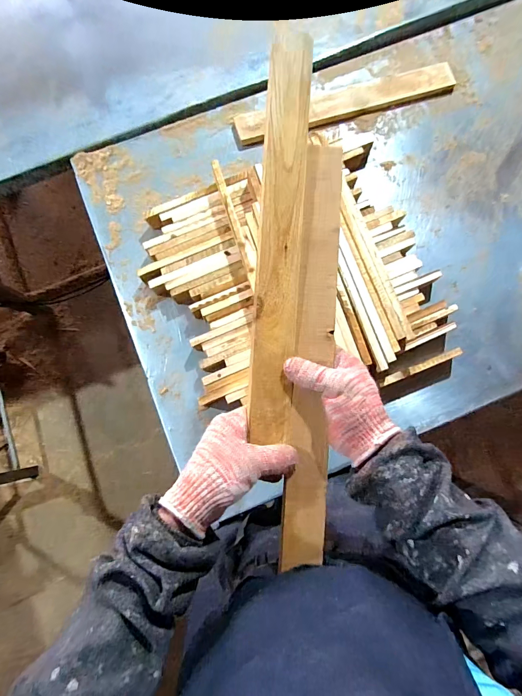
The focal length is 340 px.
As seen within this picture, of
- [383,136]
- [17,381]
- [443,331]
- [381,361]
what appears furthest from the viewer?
[17,381]

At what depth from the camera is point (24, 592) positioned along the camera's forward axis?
1298 millimetres

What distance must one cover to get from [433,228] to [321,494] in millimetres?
698

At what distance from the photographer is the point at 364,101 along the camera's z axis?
0.85m

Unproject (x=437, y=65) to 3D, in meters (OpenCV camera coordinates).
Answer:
(0.444, -0.710, 0.850)

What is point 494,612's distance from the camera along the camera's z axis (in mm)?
297

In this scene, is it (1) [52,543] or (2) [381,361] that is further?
(1) [52,543]

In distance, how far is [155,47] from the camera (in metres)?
0.89

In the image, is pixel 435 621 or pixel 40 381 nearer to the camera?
pixel 435 621

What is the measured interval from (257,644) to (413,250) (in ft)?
2.53

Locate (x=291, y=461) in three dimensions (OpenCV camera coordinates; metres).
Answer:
(0.033, 0.123, 0.368)

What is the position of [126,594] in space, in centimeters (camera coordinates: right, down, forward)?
(-11.3, 20.7, 28.4)

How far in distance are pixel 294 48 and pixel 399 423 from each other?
659mm

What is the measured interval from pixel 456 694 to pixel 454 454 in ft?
3.90

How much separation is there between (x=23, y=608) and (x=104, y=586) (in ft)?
4.97

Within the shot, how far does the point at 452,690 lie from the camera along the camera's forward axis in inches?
8.23

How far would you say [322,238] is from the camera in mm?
397

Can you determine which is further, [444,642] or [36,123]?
[36,123]

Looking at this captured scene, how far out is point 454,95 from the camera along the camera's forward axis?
0.86 metres

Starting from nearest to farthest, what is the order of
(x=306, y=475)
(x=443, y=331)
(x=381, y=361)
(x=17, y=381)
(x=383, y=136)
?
(x=306, y=475) → (x=381, y=361) → (x=443, y=331) → (x=383, y=136) → (x=17, y=381)

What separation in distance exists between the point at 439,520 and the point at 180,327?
59.6 cm

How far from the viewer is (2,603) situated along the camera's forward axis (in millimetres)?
1274

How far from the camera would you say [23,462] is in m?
1.27
